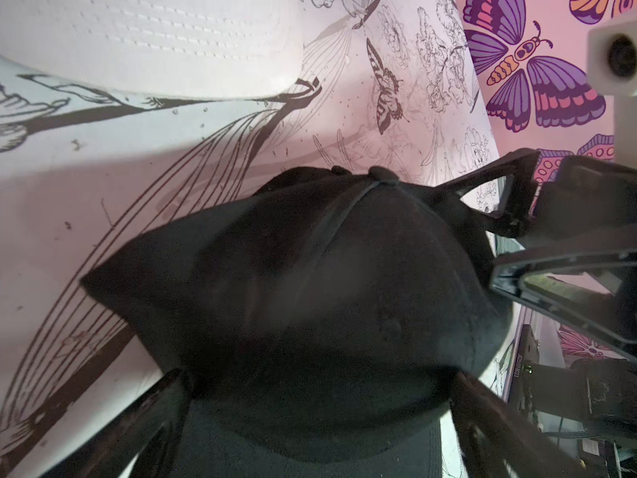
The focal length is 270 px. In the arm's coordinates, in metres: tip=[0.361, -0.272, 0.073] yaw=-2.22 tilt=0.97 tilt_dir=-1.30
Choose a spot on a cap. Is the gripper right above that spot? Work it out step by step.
Cap: at (172, 48)
Going straight down, the gripper lands at: (242, 359)
Error right in the picture: about -0.055 m
Error up in the picture: about 0.128 m
Picture right, in the arm's axes = (cos(yaw), sin(yaw)) = (cos(-2.22), sin(-2.22)) = (-0.605, -0.797)
Picture up, in the arm's axes = (-sin(yaw), cos(yaw)) = (0.797, -0.605)
Move = error right * picture right + error up * picture up = -0.055 * (-0.605, -0.797) + 0.128 * (0.797, -0.605) = (0.135, -0.034) m
New position = tip + move = (0.361, -0.272) + (0.135, -0.034) = (0.496, -0.306) m
Length of the move = sqrt(0.135^2 + (-0.034)^2) = 0.139 m
Lined up (within 0.02 m)? 0.139 >= 0.02, so no
